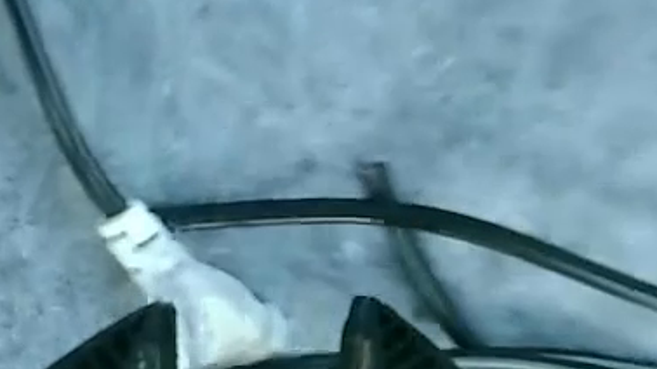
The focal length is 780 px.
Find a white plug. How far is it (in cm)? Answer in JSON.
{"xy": [185, 279], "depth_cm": 14.3}
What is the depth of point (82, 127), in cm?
13.7
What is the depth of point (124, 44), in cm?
13.0
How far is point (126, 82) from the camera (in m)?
0.133
